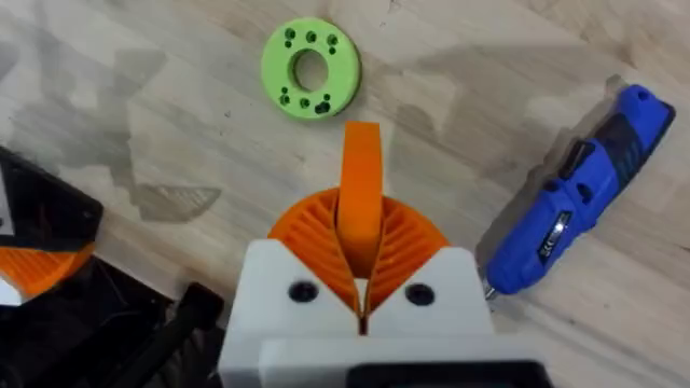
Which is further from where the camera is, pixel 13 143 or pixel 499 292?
pixel 13 143

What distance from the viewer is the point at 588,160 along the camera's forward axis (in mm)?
320

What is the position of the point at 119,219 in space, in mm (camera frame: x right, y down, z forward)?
(-265, 36, 454)

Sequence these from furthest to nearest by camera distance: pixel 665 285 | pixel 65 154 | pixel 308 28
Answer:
pixel 65 154
pixel 665 285
pixel 308 28

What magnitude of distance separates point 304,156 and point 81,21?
0.262m

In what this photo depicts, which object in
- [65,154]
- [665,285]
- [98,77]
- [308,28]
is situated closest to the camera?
[308,28]

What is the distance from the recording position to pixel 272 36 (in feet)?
1.141

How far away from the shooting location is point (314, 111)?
1.177ft

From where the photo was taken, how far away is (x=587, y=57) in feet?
1.077

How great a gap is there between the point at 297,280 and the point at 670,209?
381 millimetres

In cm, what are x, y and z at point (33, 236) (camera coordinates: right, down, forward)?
(-22.1, 3.4, 27.5)

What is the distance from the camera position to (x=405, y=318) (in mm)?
106

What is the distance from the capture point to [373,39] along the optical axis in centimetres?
35.3

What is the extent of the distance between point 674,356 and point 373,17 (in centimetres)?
43.5

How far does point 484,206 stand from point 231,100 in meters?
0.268

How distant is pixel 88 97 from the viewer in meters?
0.417

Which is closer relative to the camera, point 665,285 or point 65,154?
point 665,285

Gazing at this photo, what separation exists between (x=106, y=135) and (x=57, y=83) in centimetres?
7.2

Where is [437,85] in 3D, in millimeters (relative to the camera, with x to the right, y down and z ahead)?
(79, -93, 355)

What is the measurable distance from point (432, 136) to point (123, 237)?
370 millimetres

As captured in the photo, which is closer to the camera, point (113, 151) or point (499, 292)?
point (499, 292)

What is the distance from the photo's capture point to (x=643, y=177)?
0.347 metres

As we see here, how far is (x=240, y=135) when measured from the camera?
400mm
